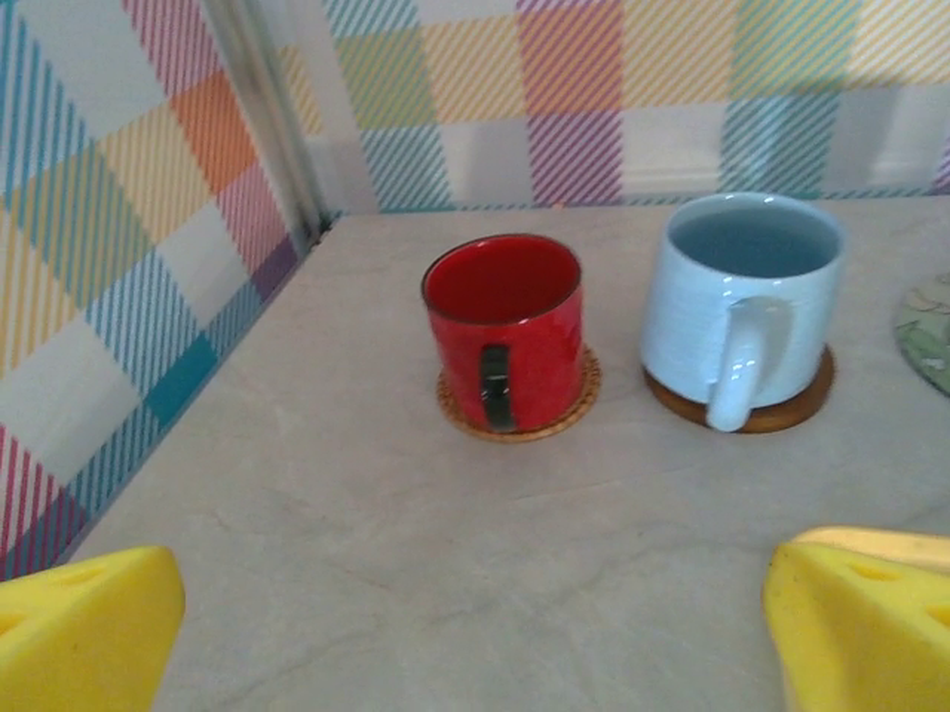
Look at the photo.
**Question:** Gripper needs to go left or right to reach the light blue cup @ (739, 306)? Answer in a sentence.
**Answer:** From the hand's current position, the light blue cup @ (739, 306) is to the right.

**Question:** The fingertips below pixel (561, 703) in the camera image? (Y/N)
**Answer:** N.

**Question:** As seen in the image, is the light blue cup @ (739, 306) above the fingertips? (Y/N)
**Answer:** Y.

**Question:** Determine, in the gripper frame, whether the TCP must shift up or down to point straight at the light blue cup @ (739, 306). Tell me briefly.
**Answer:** Shift down.

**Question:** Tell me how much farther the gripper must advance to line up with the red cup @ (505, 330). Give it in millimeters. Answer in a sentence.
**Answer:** In the pointing direction, the distance still to close between the jaws and the red cup @ (505, 330) is 195 mm.

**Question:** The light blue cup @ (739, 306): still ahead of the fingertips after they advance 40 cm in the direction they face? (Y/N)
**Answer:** N

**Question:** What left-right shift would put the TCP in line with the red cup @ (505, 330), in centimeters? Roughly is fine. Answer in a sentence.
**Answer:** Taken left-right from the claw, the red cup @ (505, 330) is located 2 cm to the right.

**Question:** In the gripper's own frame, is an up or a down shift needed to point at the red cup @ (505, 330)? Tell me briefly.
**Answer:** It's down in the gripper's frame.

